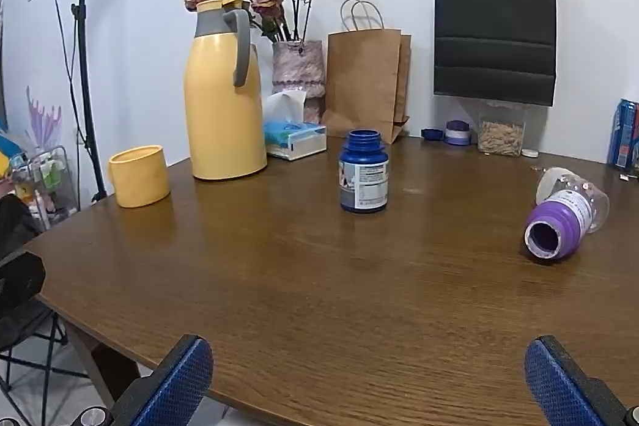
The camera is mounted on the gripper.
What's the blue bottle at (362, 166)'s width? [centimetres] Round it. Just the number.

6

